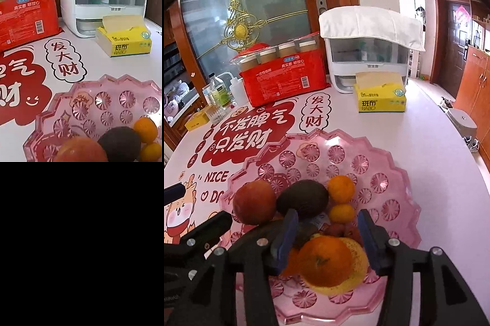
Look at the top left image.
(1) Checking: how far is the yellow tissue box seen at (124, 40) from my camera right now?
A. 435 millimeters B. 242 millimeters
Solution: A
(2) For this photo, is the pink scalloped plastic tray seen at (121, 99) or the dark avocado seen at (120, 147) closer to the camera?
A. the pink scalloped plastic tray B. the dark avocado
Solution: B
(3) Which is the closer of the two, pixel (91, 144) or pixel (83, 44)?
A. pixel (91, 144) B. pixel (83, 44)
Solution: A
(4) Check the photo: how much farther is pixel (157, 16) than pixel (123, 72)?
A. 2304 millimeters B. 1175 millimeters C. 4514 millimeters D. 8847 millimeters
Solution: A
